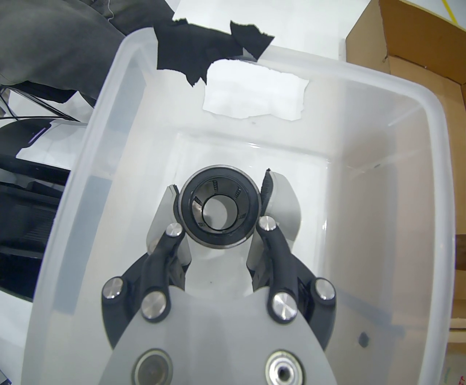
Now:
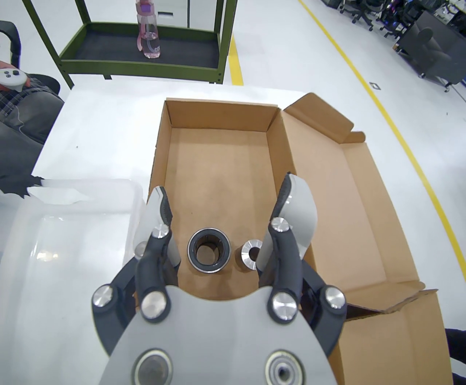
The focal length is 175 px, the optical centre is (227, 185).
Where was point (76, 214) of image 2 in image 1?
[226, 138]
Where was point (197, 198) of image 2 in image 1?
hidden
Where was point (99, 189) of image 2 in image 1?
[347, 96]
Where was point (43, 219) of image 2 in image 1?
[177, 136]
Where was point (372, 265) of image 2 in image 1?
out of view
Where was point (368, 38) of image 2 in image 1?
out of view
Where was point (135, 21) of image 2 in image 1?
out of view
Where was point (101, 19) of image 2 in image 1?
out of view
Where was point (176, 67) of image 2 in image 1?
out of view
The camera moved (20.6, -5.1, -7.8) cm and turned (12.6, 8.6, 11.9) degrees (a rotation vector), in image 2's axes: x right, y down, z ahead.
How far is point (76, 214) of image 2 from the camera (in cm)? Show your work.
Match in image 1: (226, 138)
Lens distortion: too large to triangulate
Estimated depth ≈ 27.1 cm
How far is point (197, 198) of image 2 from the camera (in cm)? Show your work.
Match in image 1: hidden, so can't triangulate
Estimated depth ≈ 30.2 cm
